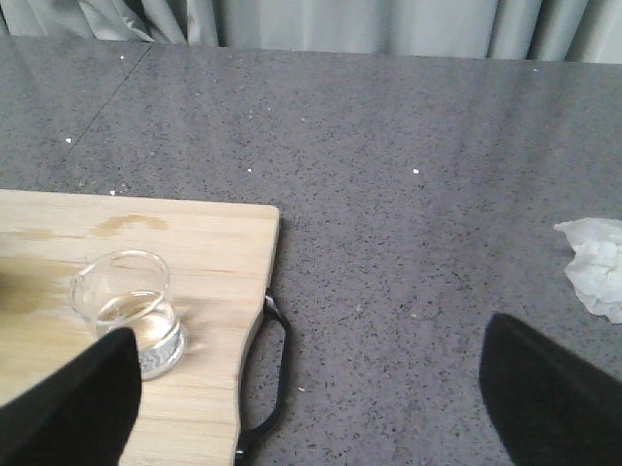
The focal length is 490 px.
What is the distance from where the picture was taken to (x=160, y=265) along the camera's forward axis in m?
0.27

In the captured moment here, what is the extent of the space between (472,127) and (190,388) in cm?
37.6

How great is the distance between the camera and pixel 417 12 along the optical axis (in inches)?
23.44

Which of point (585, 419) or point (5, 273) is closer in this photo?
point (585, 419)

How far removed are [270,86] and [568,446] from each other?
52.8 centimetres

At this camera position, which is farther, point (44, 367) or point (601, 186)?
point (601, 186)

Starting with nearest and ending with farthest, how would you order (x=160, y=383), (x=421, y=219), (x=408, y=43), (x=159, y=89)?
(x=160, y=383) → (x=421, y=219) → (x=159, y=89) → (x=408, y=43)

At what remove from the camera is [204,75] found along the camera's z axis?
578 mm

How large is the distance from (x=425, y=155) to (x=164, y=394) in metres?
0.32

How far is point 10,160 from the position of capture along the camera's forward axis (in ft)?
1.50

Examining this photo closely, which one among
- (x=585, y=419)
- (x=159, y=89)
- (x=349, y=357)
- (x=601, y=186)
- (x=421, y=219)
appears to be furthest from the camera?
(x=159, y=89)

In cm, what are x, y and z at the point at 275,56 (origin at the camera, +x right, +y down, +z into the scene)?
(-4.5, -22.4, 61.5)

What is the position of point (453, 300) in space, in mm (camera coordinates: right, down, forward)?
(99, 47, 342)

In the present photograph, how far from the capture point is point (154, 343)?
27.0 cm

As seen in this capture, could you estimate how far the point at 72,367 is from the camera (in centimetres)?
9.3

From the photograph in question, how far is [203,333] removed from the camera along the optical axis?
0.30 meters

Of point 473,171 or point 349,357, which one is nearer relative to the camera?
point 349,357

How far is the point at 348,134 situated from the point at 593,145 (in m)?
0.24

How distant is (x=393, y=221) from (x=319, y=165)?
9.6 cm

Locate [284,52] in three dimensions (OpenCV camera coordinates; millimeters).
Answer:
(-34, -231, 622)

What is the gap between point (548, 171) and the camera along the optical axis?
44.6 cm

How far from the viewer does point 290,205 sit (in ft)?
1.36

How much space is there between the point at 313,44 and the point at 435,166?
0.895ft
